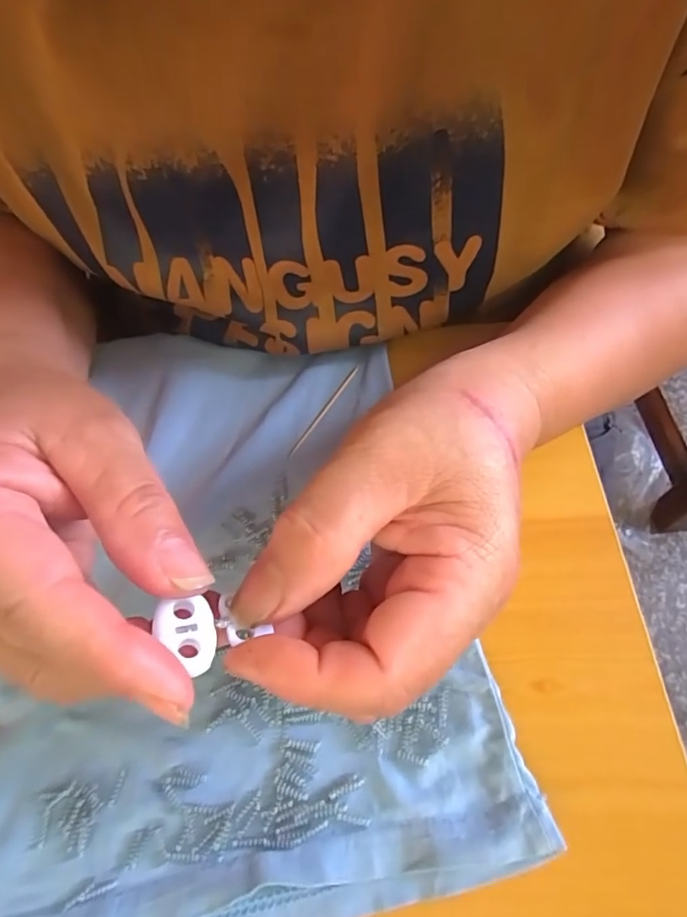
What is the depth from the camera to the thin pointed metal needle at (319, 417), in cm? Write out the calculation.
Edges: (358, 366), (289, 457)
Real span across the view ≈ 5.8 cm
Span in the image = √((358 − 289)² + (457 − 366)²) = 114 px
Focal length ≈ 510 px
Distance from the camera = focal length × real span ÷ span in the image = 510 × 5.8 ÷ 114 = 25.9 cm
